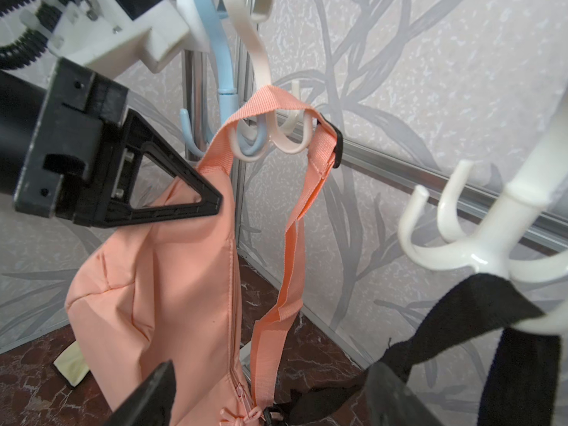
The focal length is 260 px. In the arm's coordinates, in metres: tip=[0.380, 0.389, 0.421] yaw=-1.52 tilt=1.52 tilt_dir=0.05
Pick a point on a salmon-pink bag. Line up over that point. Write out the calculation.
Salmon-pink bag: pixel (163, 280)
Spot straight below the gripper: below the image
Gap right in the image ≈ -0.082 m
Gap up in the image ≈ 0.107 m
Image right, in the arm's axes = (cos(yaw), sin(yaw)) = (cos(-1.52), sin(-1.52)) = (0.051, -0.999)
Image up, in the arm's axes = (-sin(yaw), cos(yaw)) = (0.999, 0.051)
Move = gap right × image right + gap up × image up = -0.082 × (0.051, -0.999) + 0.107 × (0.999, 0.051) = (0.103, 0.087) m
Target = tip + move = (0.380, 0.389) + (0.103, 0.087) = (0.483, 0.476) m
Distance to move = √(0.103² + 0.087²) = 0.135 m
Lined up before moving (within 0.02 m)? 0.135 ≥ 0.02, so no
